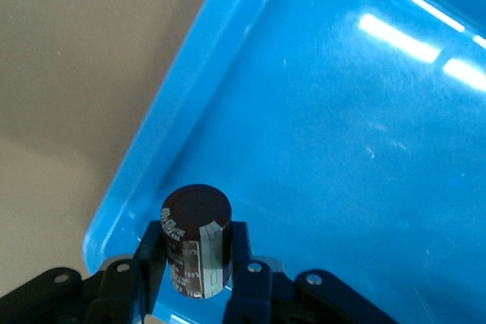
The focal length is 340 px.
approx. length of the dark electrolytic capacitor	5cm
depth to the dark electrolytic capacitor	13cm
